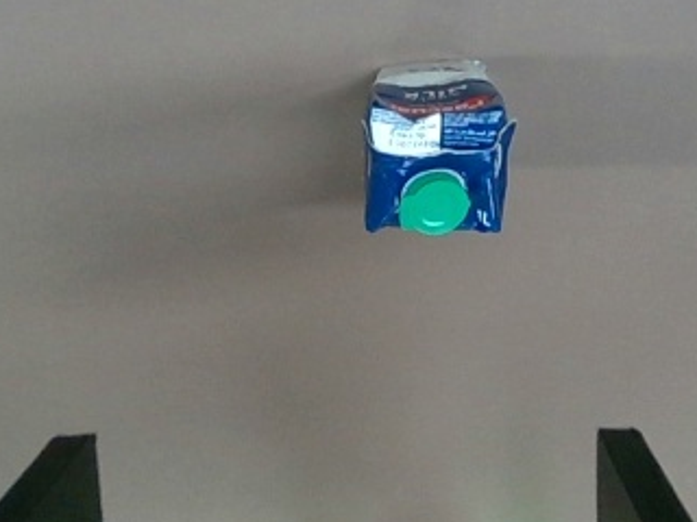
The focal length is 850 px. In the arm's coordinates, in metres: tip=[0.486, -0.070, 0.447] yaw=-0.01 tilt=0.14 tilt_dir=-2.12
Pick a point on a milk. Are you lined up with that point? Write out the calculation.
Milk: pixel (438, 157)
Where the gripper would land: (414, 141)
Error right in the image ≈ 0.012 m
Error up in the image ≈ -0.008 m
Image right, in the arm's axes = (cos(yaw), sin(yaw)) = (cos(-0.01), sin(-0.01)) = (1.000, -0.010)
Image up, in the arm's axes = (-sin(yaw), cos(yaw)) = (0.010, 1.000)
Move = error right * image right + error up * image up = 0.012 * (1.000, -0.010) + (-0.008) * (0.010, 1.000) = (0.012, -0.008) m
Target = tip + move = (0.486, -0.070) + (0.012, -0.008) = (0.498, -0.078) m
Length of the move = sqrt(0.012^2 + (-0.008)^2) = 0.014 m
Lined up (within 0.02 m)? 0.014 < 0.02, so yes
